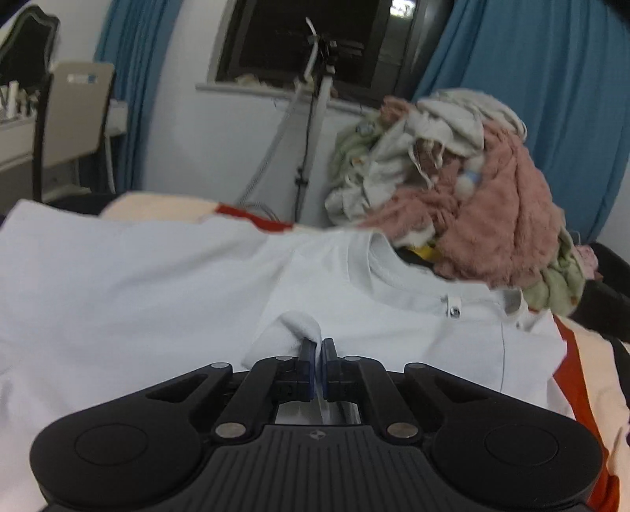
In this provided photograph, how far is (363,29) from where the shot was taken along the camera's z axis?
1072 mm

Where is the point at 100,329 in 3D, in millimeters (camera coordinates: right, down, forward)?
(-134, 34, 140)

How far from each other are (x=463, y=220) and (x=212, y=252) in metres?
0.719

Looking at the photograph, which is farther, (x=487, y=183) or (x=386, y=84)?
(x=386, y=84)

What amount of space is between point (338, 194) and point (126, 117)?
3.797ft

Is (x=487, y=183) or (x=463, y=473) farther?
(x=487, y=183)

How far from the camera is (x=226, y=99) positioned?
46.56 inches

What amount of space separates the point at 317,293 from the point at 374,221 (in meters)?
0.685

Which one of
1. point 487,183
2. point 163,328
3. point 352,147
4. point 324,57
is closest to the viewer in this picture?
point 163,328

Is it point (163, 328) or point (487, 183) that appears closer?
point (163, 328)

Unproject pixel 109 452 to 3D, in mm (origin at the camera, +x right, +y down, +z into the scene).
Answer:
(-45, 39, 42)

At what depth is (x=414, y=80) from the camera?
3.845 feet

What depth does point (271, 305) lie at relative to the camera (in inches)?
7.79

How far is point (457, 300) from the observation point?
240 mm

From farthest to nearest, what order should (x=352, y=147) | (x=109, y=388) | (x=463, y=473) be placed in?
1. (x=352, y=147)
2. (x=109, y=388)
3. (x=463, y=473)

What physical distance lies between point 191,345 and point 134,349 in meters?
0.037

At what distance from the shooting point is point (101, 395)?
0.371 feet

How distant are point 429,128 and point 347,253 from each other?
73.7 cm

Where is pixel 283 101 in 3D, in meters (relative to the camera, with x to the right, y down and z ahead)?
(-0.167, -0.787, 1.172)

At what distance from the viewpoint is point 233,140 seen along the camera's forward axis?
1271mm

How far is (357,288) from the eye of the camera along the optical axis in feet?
0.754

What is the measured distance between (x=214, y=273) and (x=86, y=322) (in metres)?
0.098

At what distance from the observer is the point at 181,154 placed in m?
1.310
